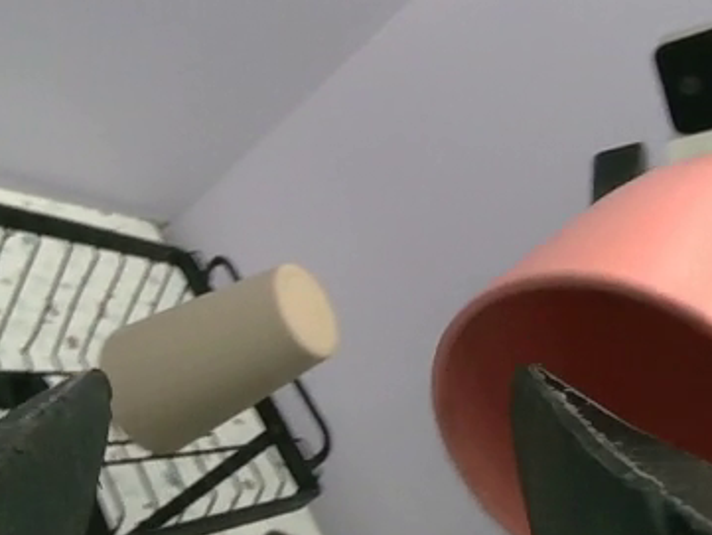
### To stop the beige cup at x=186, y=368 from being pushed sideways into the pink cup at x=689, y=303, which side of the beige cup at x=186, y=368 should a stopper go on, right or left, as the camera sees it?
right

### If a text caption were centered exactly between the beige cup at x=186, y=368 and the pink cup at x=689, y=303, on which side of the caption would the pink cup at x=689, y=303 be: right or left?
right

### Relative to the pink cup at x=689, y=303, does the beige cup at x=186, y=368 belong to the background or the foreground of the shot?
the background

